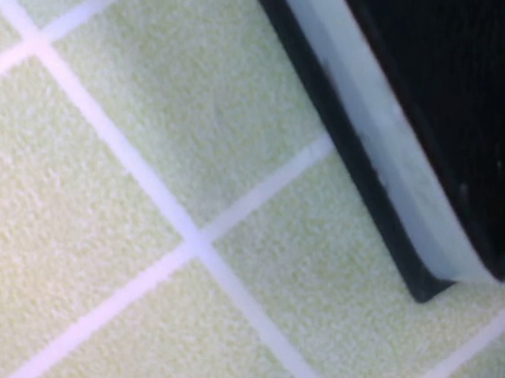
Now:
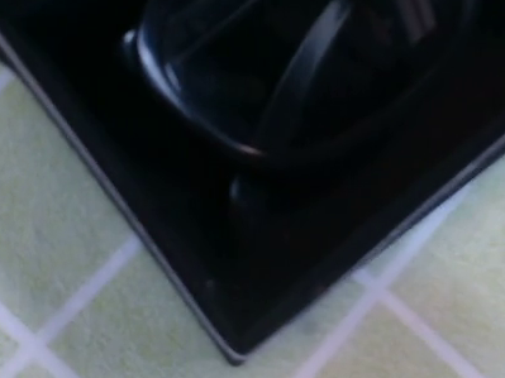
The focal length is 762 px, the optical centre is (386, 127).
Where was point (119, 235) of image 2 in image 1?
[308, 132]
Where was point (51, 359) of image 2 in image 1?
[216, 260]
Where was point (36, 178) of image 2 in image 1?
[222, 52]
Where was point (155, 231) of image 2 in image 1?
[415, 117]
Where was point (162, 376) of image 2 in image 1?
[338, 300]
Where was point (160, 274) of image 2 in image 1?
[347, 185]
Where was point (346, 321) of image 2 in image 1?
out of view
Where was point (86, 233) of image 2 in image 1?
[271, 123]
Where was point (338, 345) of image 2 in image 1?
out of view
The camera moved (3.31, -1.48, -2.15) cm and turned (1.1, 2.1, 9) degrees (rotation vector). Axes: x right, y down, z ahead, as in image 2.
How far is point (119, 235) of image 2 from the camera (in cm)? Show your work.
Match in image 1: (308, 132)
Lens distortion: small
Without the rotation = (308, 132) rotated by (-1.1, -2.1, -9) degrees = (283, 161)
Disparity in x = 283 - 119 = 164 px
Pixels from centre = 283 - 386 = -103 px
Depth = (focal length * move right - pixels from centre * move ahead) / disparity = (762 * 3.31 - (-103) * (-2.15)) / 164 = (2522.22 - 221.45) / 164 = 2300.77 / 164 = 14.0 cm
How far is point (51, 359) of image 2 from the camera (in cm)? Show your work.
Match in image 1: (216, 260)
Lens distortion: small
Without the rotation = (216, 260) rotated by (-1.1, -2.1, -9) degrees = (210, 304)
Disparity in x = 210 - 51 = 159 px
Pixels from centre = 210 - 386 = -176 px
Depth = (focal length * move right - pixels from centre * move ahead) / disparity = (762 * 3.31 - (-176) * (-2.15)) / 159 = (2522.22 - 378.4) / 159 = 2143.82 / 159 = 13.5 cm
